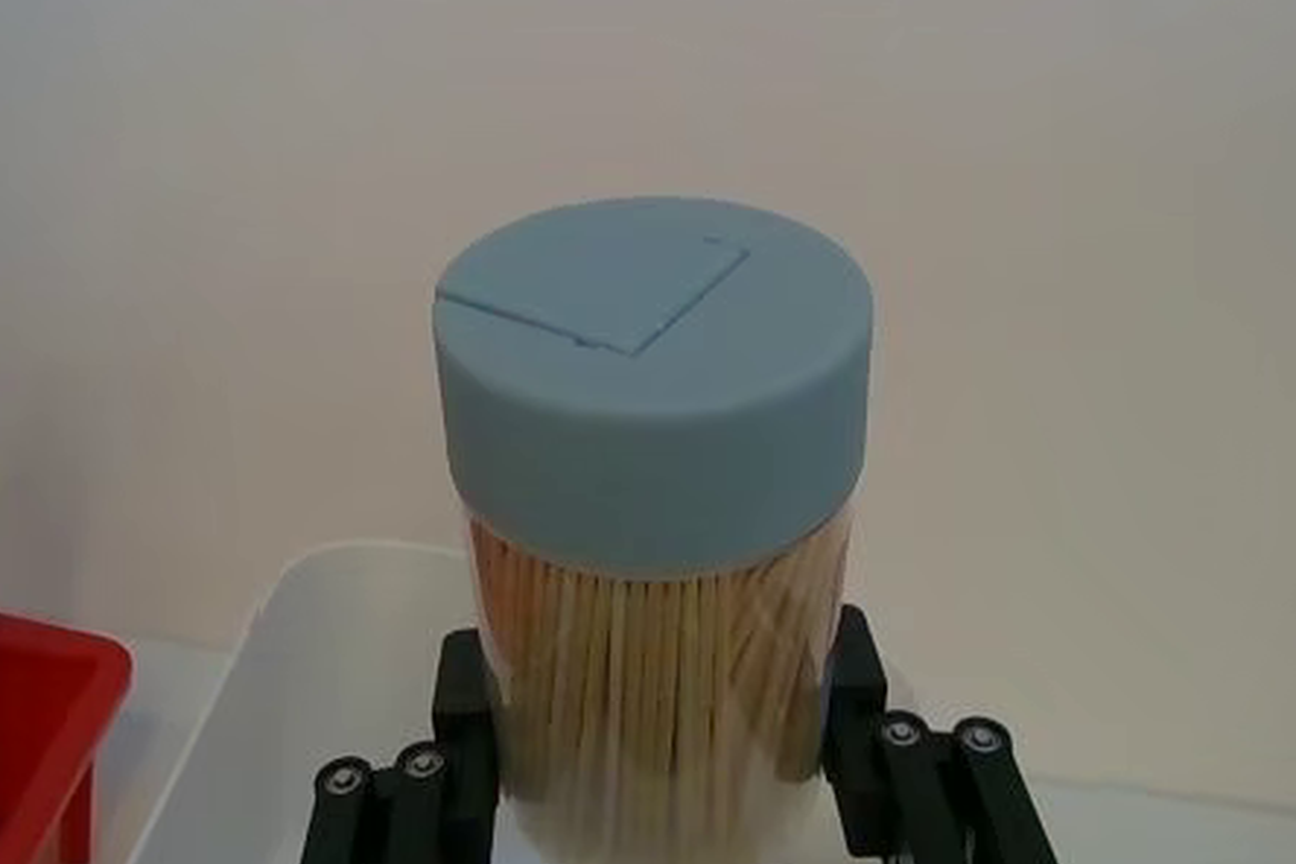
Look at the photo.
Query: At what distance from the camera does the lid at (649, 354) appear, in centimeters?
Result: 10.6 centimeters
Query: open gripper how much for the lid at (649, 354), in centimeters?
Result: 4.1 centimeters
